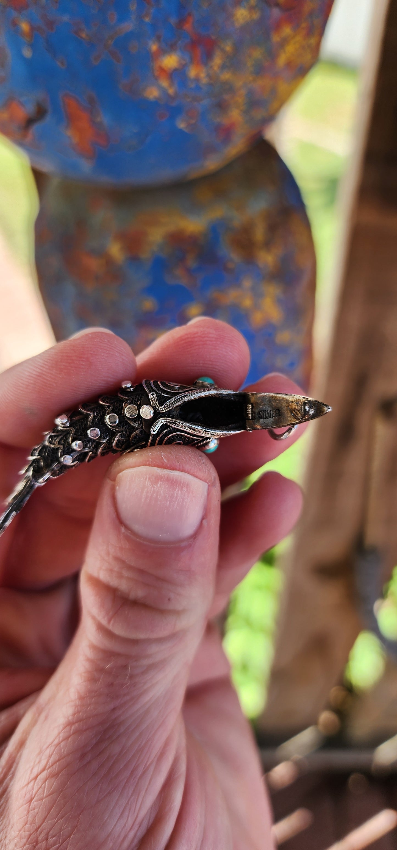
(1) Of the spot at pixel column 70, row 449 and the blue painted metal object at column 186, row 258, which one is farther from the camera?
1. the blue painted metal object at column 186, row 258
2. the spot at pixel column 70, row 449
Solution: 1.
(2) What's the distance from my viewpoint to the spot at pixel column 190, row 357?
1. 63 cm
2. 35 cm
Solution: 2.
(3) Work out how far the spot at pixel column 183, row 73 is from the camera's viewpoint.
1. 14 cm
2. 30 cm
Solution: 2.
